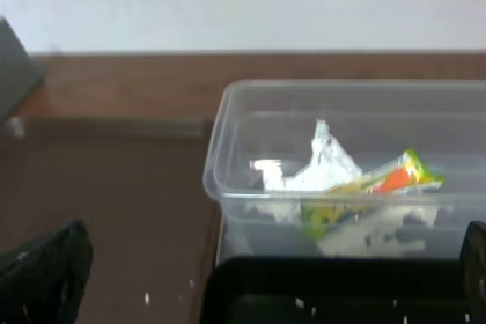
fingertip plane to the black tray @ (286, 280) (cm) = 12.8
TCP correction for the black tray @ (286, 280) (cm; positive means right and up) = 1.0, -15.1
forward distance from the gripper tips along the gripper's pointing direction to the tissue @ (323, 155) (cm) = 23.9
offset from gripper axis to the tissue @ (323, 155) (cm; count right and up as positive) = 4.8, -11.1
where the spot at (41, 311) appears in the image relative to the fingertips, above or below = below
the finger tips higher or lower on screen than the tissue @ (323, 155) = lower
